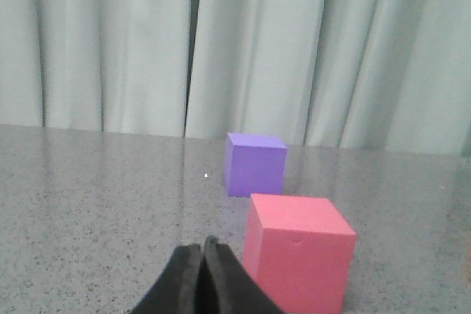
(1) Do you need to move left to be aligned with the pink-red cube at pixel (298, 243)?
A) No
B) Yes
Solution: A
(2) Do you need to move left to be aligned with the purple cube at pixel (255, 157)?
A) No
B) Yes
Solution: A
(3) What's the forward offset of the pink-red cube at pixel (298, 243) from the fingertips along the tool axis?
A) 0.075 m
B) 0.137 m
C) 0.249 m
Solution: B
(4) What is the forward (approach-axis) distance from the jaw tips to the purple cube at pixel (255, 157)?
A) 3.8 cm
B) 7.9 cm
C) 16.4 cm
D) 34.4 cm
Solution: D
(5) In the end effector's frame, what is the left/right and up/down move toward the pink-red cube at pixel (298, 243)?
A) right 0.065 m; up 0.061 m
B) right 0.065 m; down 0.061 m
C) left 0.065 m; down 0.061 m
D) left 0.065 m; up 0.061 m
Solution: B
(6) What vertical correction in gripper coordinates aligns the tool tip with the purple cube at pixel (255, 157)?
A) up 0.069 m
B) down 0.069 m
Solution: B
